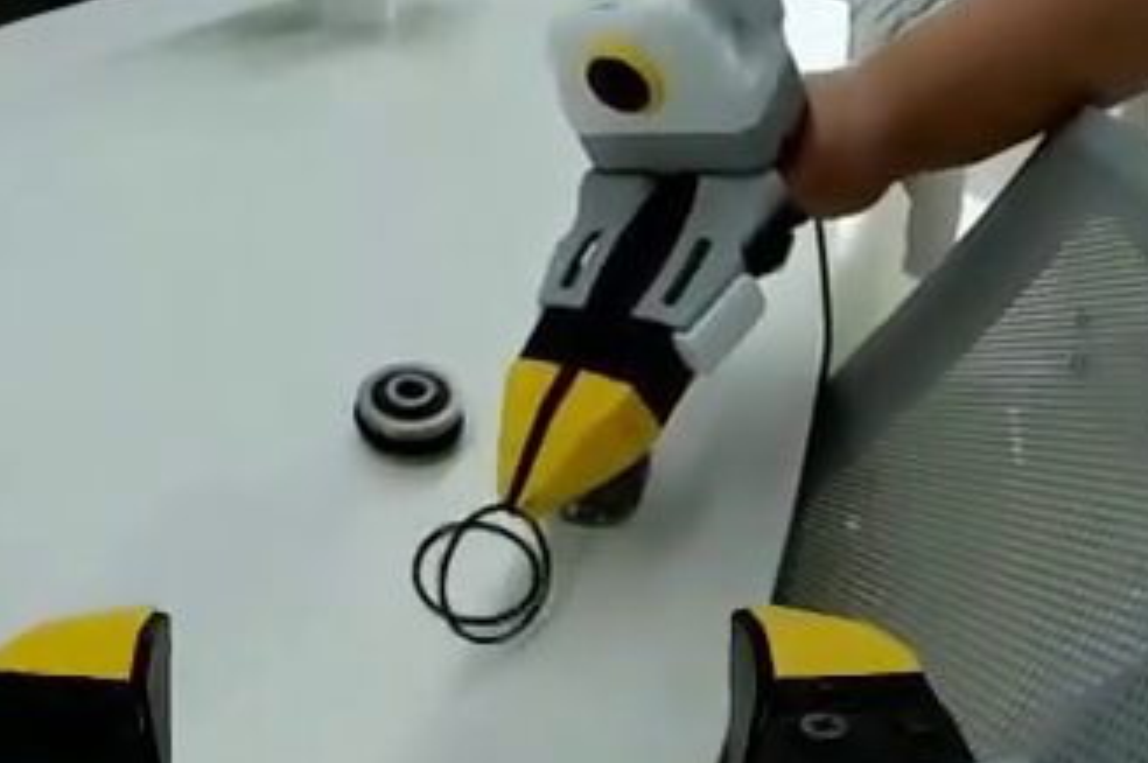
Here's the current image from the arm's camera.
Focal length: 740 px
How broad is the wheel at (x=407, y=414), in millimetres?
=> Roughly 42 mm
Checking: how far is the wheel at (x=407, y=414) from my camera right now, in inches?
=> Roughly 11.0 in
